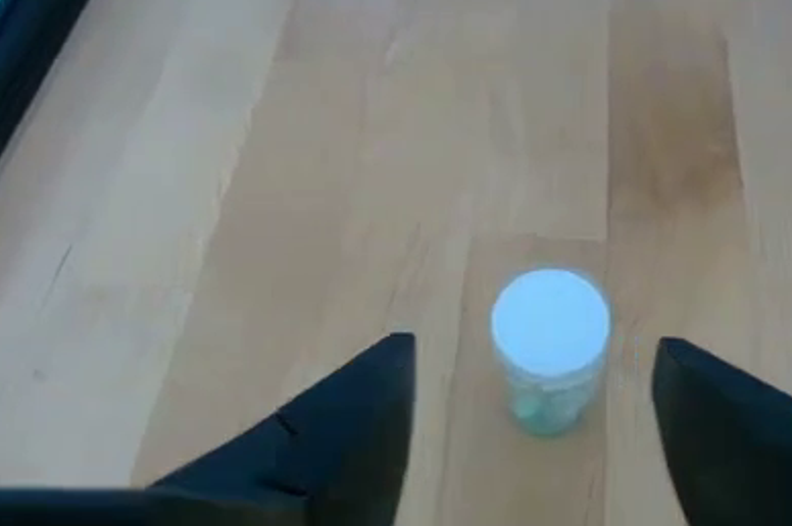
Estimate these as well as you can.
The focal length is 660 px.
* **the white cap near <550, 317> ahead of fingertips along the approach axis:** 4.0 cm.
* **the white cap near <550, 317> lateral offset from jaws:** 0.6 cm to the right.
